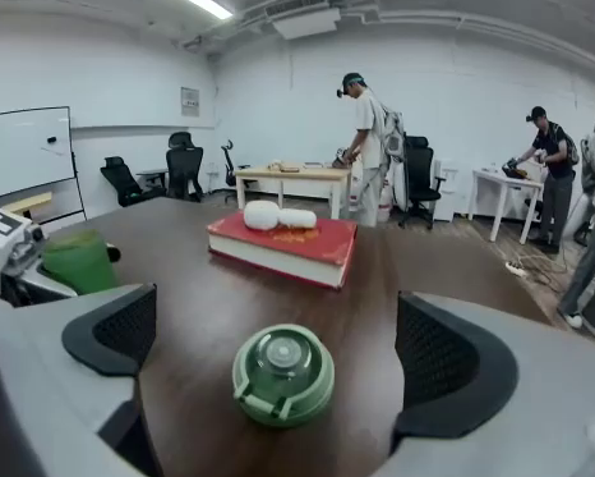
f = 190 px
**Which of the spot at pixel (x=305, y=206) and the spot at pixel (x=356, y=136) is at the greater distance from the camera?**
spot at pixel (x=305, y=206)

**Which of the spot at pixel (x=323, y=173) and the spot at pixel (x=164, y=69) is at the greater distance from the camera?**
spot at pixel (x=164, y=69)

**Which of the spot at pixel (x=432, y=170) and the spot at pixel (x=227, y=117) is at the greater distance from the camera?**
spot at pixel (x=227, y=117)

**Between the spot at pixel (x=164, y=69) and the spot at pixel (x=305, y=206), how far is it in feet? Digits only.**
11.6

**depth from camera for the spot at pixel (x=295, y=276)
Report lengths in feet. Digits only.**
1.1

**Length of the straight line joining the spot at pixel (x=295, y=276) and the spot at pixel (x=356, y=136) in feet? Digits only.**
5.0

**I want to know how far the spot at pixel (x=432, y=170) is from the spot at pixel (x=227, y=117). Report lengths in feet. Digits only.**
12.9

